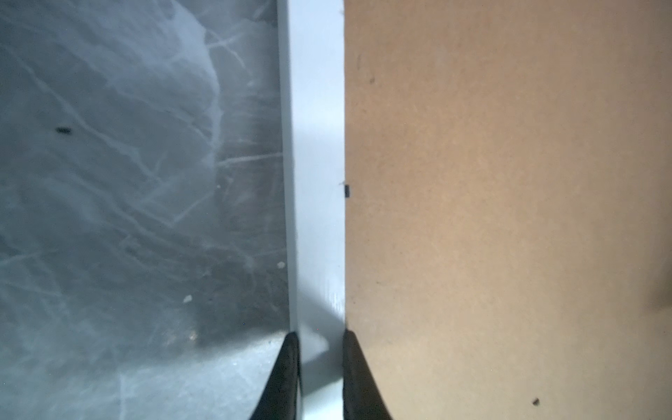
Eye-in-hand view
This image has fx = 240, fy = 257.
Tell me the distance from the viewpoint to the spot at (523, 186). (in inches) Approximately 4 in.
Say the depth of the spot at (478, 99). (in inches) Estimated at 4 in.
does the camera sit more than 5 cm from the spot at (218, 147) Yes.
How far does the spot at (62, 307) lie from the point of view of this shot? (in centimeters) Looks like 8 cm.
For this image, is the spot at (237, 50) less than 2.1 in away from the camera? No.
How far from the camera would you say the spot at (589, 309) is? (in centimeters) 13 cm or so.
